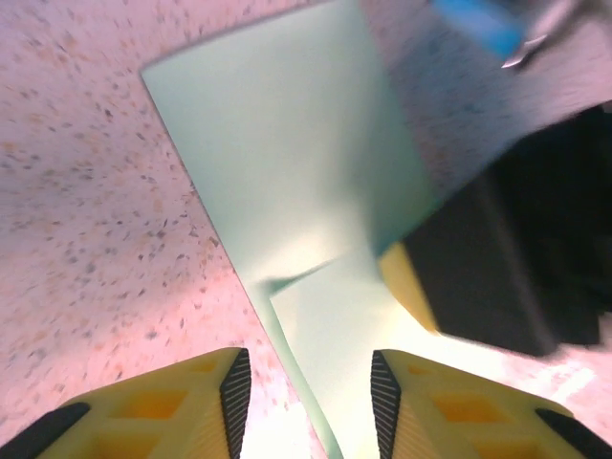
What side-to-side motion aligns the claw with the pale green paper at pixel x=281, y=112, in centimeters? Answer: 1.3 cm left
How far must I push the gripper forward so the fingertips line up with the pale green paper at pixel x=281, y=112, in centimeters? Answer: 9.4 cm
